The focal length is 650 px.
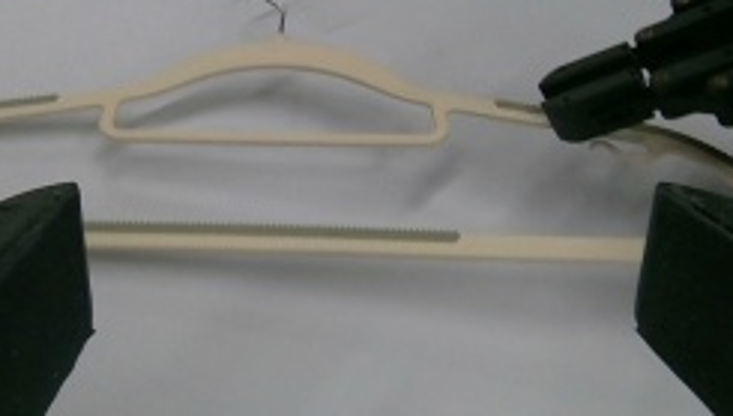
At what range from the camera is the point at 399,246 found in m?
0.28

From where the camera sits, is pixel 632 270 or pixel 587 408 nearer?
pixel 587 408

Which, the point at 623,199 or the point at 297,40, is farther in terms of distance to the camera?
the point at 297,40

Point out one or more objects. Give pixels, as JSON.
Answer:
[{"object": "hanger", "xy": [261, 237]}]

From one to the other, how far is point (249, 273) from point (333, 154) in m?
0.08

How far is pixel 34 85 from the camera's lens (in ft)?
1.00

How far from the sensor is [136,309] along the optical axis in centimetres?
23.7

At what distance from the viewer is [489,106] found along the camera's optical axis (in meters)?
0.31

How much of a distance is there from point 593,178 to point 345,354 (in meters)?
0.17

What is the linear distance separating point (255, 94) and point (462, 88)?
4.54 inches

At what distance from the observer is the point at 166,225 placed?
0.27 metres

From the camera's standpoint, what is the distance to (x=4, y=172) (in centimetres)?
26.7

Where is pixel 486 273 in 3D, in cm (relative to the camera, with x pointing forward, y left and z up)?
(28.0, -4.9, -2.7)

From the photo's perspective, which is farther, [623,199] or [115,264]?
[623,199]

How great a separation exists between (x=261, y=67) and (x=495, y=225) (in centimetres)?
14.4

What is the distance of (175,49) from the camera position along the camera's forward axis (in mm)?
344

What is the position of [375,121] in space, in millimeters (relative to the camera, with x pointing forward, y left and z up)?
(334, -4, 45)

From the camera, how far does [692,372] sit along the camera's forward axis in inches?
3.61
